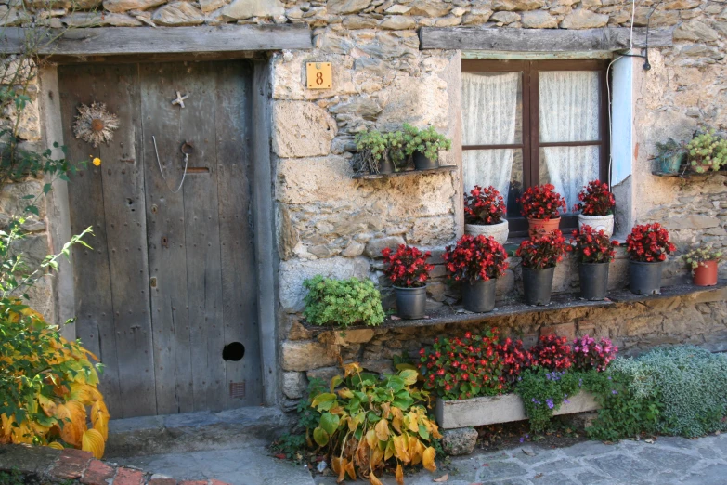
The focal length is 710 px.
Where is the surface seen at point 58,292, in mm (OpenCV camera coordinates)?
(-1783, 290, 4148)

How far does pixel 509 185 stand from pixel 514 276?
69cm

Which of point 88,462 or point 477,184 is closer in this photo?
point 88,462

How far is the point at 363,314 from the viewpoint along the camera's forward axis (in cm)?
403

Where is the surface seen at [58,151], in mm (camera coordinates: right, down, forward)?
(-1786, -531, 4168)

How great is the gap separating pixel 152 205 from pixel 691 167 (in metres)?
3.56

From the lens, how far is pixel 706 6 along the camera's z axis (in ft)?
15.9

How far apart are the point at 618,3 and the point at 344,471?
3.46 meters

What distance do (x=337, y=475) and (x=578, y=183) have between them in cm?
266

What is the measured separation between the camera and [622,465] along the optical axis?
4105 mm

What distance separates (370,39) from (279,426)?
7.99 feet

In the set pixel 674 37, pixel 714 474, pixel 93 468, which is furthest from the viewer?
pixel 674 37

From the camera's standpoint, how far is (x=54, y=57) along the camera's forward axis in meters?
3.98

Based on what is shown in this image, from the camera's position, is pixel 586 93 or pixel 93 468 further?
pixel 586 93

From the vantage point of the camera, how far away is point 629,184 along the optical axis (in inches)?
194

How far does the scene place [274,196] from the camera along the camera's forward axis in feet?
14.1

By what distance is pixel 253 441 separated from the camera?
14.5 feet

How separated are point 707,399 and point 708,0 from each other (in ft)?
8.76

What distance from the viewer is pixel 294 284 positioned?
169 inches

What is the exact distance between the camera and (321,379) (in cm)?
431

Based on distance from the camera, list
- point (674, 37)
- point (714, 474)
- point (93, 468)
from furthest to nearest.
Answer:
point (674, 37), point (714, 474), point (93, 468)

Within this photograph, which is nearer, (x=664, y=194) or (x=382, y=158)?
(x=382, y=158)

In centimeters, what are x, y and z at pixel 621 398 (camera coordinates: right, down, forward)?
(162, 97, 445)
